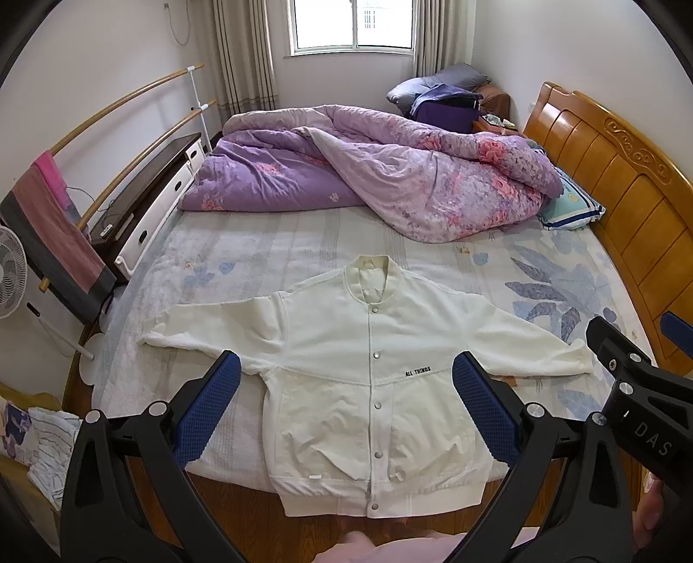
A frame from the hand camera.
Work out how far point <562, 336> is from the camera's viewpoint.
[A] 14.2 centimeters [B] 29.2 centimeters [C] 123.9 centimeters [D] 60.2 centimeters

D

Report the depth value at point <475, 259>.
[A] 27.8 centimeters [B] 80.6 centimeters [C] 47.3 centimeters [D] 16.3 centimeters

B

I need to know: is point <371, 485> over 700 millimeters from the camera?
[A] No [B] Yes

A

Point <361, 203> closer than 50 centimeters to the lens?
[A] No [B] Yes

A

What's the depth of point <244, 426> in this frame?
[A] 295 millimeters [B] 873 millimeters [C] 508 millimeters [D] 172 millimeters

C

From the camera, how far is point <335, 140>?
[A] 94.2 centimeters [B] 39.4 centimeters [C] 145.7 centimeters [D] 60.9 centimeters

A

